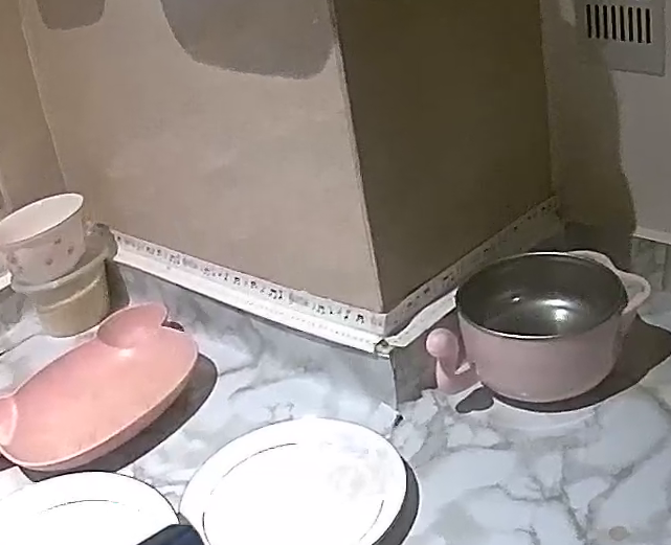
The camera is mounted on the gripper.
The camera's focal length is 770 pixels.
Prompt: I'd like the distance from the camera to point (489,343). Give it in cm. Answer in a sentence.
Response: The distance between the camera and point (489,343) comes out to 52.8cm.

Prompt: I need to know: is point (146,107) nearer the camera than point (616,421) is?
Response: no

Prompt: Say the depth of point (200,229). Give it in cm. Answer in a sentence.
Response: Point (200,229) is at a depth of 70.0cm.

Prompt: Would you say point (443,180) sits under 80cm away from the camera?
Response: yes

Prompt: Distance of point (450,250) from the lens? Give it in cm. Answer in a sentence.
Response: Along the camera's viewing axis, point (450,250) is 61.2cm out.

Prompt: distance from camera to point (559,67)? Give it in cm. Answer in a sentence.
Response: The depth of point (559,67) is 64.3cm.

